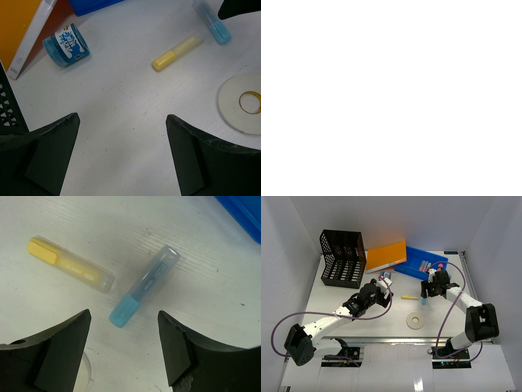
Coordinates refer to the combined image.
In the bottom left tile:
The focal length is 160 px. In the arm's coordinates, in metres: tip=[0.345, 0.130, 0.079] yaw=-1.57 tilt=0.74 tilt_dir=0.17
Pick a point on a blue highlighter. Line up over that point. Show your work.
Blue highlighter: at (144, 286)
Spot straight below the gripper: (131, 304)
Offset right in the picture ≈ 0.016 m
Offset up in the picture ≈ 0.022 m
Picture right, in the arm's axes = (cos(yaw), sin(yaw)) = (cos(-1.57), sin(-1.57)) = (0.001, -1.000)
Picture up, in the arm's axes = (-sin(yaw), cos(yaw)) = (1.000, 0.001)
Move = offset right × picture right + offset up × picture up = 0.016 × (0.001, -1.000) + 0.022 × (1.000, 0.001) = (0.022, -0.016) m
Target = tip + move = (0.345, 0.130) + (0.022, -0.016) = (0.367, 0.114) m
Distance to move = √(0.022² + (-0.016)²) = 0.027 m
Lined up already (within 0.02 m)? 0.027 ≥ 0.02, so no
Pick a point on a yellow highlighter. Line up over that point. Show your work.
Yellow highlighter: at (69, 264)
Spot straight below the gripper: (131, 304)
Offset right in the picture ≈ -0.078 m
Offset up in the picture ≈ 0.048 m
Picture right, in the arm's axes = (cos(yaw), sin(yaw)) = (cos(-1.57), sin(-1.57)) = (0.001, -1.000)
Picture up, in the arm's axes = (-sin(yaw), cos(yaw)) = (1.000, 0.001)
Move = offset right × picture right + offset up × picture up = -0.078 × (0.001, -1.000) + 0.048 × (1.000, 0.001) = (0.048, 0.078) m
Target = tip + move = (0.345, 0.130) + (0.048, 0.078) = (0.393, 0.208) m
Distance to move = √(0.048² + 0.078²) = 0.092 m
Lined up already (within 0.02 m)? 0.092 ≥ 0.02, so no
